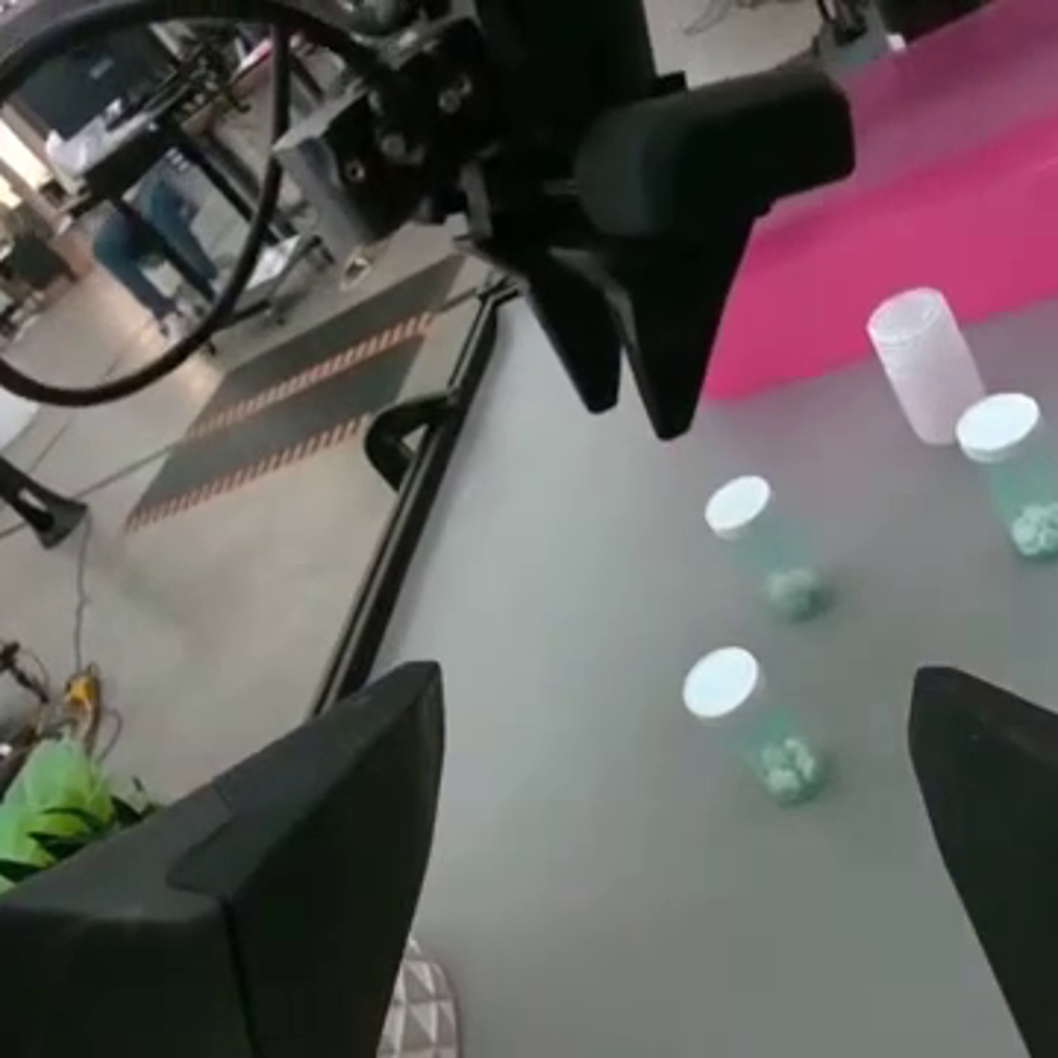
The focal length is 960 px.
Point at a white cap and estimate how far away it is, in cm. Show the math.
Position in the image: (994, 427)
Edge pixels: (968, 453), (1025, 397)
Span in pixels = sqrt((1025 - 968)^2 + (453 - 397)^2) = 80 px
Actual span ≈ 2.6 cm
Distance from the camera = focal length * actual span / span in pixels = 960 * 2.6 / 80 = 31.2 cm
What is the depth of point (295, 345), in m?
3.898
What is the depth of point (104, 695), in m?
2.756
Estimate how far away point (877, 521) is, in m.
0.395
